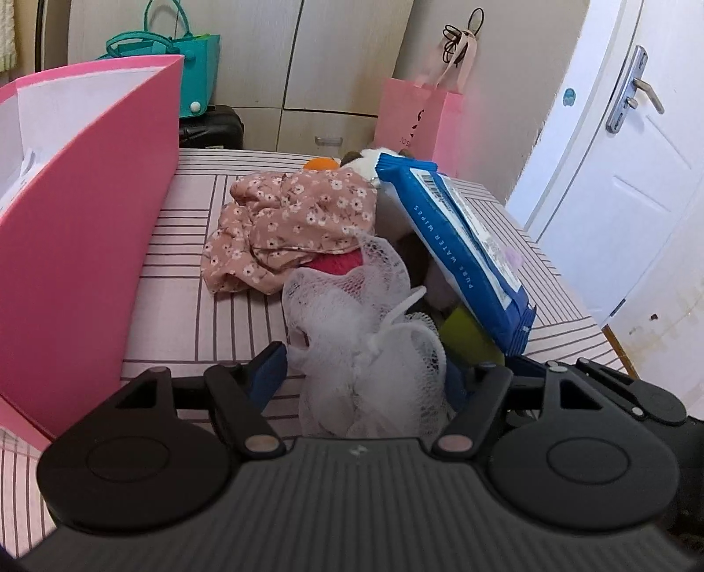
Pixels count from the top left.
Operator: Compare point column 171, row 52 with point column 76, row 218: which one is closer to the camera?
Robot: I'd say point column 76, row 218.
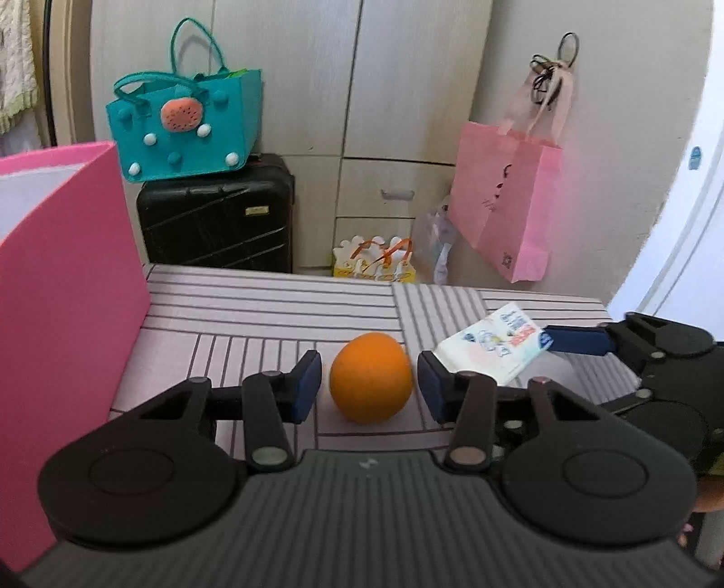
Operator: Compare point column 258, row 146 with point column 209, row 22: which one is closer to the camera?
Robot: I'd say point column 209, row 22.
